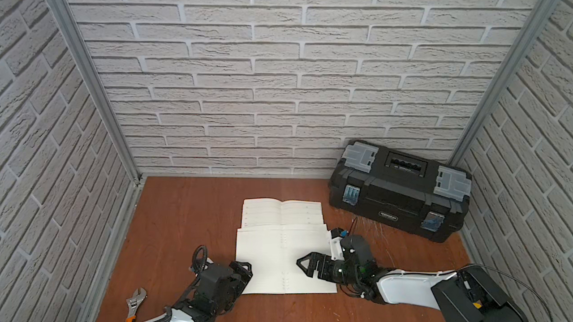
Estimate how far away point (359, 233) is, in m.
1.090
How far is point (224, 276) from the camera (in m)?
0.691
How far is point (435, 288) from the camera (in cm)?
51.5
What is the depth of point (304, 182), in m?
1.239
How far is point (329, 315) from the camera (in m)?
0.901
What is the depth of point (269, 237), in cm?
103.1
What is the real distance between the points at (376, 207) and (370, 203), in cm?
2.2
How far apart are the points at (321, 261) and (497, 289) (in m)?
0.404
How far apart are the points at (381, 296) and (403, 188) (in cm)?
41.5
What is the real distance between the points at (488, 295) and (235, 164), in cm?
91.8
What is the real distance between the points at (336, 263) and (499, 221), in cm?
53.9
